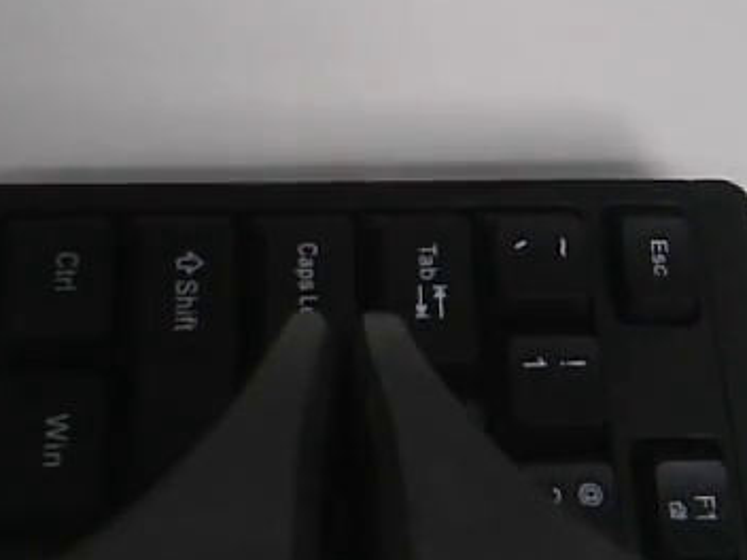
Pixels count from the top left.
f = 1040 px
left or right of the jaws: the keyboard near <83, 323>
Should be left.
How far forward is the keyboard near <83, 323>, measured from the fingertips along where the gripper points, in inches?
Approximately 1.6 in.
